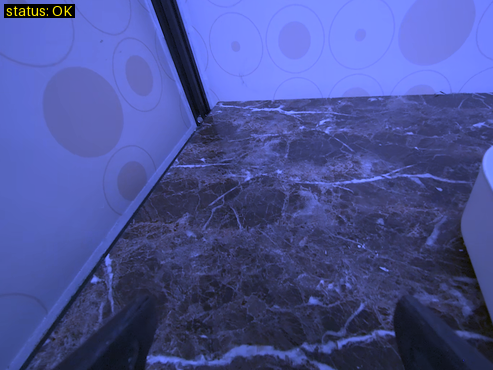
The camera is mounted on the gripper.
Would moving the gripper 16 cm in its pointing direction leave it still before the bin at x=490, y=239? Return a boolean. false
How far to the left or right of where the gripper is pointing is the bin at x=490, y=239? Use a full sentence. The lateral offset of the bin at x=490, y=239 from the gripper fingertips is 15.1 cm right.
